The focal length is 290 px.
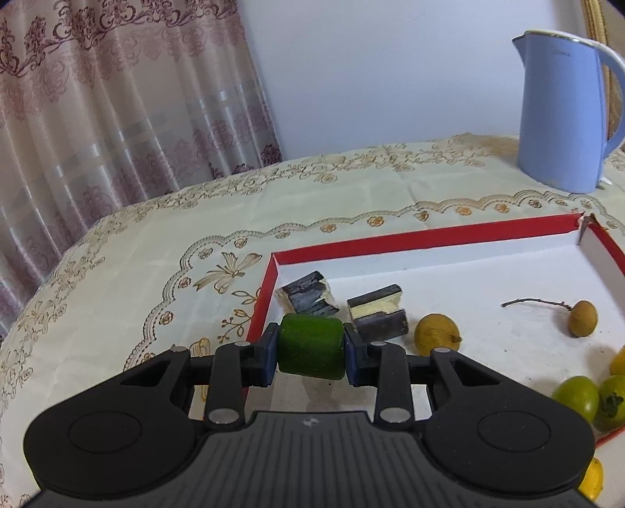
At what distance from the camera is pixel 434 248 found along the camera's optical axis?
0.229 m

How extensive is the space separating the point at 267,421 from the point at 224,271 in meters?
0.257

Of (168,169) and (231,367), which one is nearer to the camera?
(231,367)

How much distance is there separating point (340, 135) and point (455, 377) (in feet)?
3.825

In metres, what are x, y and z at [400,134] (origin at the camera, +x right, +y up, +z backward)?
(0.350, 0.486, -1.020)

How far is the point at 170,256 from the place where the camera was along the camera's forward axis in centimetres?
35.4

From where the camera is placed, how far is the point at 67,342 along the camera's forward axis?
0.257 meters

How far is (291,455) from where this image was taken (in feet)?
0.160

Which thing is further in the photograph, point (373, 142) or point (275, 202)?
point (373, 142)

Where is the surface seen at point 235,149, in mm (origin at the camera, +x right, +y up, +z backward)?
(-299, 443, -1094)

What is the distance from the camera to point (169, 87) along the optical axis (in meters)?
0.749

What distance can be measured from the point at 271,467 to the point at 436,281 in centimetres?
20.9

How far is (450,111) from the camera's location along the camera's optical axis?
0.894m

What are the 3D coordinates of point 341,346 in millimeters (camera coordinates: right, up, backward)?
(14, -38, -125)

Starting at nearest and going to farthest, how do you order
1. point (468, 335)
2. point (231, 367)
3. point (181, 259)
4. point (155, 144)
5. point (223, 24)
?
point (231, 367)
point (468, 335)
point (181, 259)
point (155, 144)
point (223, 24)

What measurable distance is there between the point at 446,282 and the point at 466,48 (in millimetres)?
1002

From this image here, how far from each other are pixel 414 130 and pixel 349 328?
107.8cm

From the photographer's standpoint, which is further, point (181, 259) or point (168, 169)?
point (168, 169)

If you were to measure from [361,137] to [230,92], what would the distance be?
556mm

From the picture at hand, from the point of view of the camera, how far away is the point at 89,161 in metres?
0.608

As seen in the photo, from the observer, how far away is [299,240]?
31.5cm

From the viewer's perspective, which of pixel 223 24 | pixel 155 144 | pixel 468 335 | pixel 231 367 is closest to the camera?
pixel 231 367

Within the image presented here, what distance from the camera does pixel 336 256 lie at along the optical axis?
24.3 centimetres
